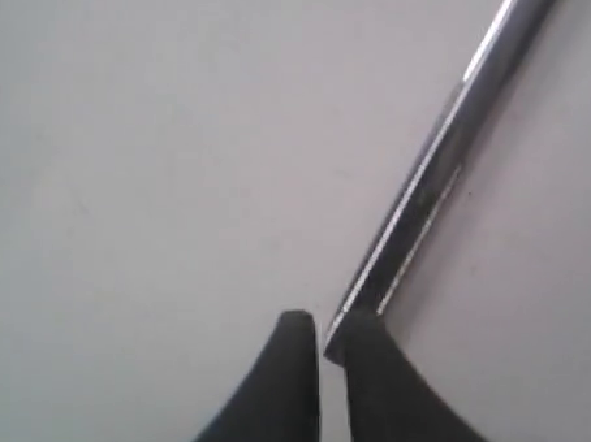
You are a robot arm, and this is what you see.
The steel knife @ 453,152: nearer than 0.2 metres to the end effector's fingertips? Answer: Yes.
